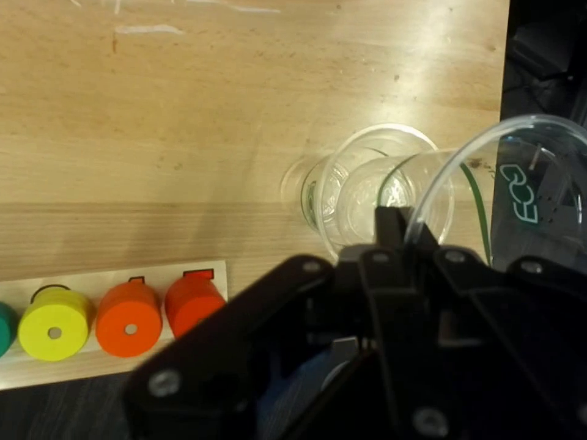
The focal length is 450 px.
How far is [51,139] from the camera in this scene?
0.979 ft

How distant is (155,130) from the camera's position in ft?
1.043

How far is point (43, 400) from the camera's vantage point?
3.756ft

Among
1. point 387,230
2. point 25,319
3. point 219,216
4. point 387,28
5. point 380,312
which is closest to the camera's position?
point 380,312

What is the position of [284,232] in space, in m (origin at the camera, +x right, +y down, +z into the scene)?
(-0.007, 0.010, 0.358)

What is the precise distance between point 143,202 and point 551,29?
1.551 metres

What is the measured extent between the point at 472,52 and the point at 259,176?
22.9 cm

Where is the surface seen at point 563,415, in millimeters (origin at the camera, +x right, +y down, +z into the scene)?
(40, 29, 64)

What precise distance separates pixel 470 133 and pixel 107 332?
1.113 feet

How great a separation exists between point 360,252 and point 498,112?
1.154ft

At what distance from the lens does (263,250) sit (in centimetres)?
35.4

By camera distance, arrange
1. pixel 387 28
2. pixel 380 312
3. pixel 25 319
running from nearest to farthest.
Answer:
1. pixel 380 312
2. pixel 25 319
3. pixel 387 28

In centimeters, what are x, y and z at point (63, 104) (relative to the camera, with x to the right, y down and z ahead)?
(-14.5, -7.3, 29.8)

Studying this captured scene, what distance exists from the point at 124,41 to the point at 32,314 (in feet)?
0.589

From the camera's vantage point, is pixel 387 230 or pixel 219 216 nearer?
pixel 387 230

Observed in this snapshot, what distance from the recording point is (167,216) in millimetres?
327

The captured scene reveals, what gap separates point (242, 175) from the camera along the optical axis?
0.342 m

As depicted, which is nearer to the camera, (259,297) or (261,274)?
(259,297)

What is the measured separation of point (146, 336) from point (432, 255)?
211 millimetres

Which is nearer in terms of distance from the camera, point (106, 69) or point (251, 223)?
point (106, 69)

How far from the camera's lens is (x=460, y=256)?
12.4cm

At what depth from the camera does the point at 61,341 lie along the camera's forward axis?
0.275 meters

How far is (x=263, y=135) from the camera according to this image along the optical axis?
1.126 ft
